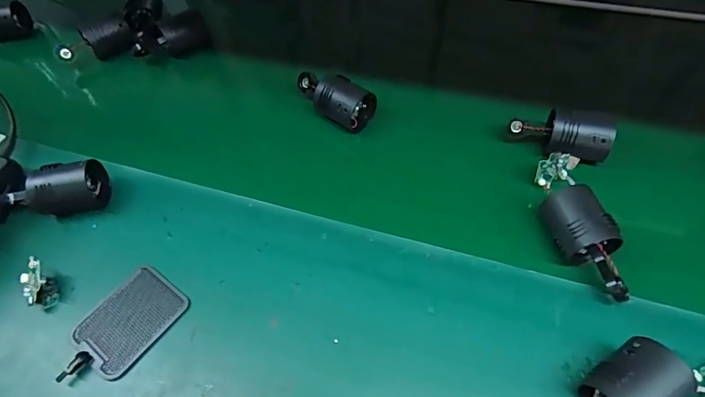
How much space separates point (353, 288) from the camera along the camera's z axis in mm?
439

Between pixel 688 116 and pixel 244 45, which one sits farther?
pixel 244 45

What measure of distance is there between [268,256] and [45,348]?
0.758 ft

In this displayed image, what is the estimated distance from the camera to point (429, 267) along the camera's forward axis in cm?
44.6

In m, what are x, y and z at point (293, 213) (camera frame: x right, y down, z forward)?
(-0.069, 0.018, 0.502)

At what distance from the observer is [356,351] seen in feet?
1.34

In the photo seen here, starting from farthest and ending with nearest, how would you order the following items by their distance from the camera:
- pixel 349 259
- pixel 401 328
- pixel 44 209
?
pixel 44 209 → pixel 349 259 → pixel 401 328

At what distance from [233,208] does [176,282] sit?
0.10 meters

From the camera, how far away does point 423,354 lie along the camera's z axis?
0.40 m

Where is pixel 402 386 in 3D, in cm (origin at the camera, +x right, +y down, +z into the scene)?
(4.5, 17.0, 39.0)

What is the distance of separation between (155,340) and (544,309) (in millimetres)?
377

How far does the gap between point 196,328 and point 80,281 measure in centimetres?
15.3

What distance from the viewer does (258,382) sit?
1.281 feet

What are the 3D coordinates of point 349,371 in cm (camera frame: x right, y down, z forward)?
(-0.3, 16.0, 39.9)

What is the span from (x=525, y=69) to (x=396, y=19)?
322 millimetres

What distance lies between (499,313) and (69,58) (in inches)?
29.10

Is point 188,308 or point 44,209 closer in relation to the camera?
point 188,308

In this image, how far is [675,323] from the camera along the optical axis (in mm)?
391

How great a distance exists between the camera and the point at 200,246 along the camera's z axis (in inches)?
19.11

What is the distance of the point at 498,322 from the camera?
1.329ft

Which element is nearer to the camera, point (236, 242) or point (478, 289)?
point (478, 289)

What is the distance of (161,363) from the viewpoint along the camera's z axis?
407 millimetres

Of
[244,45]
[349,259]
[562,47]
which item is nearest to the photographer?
[349,259]
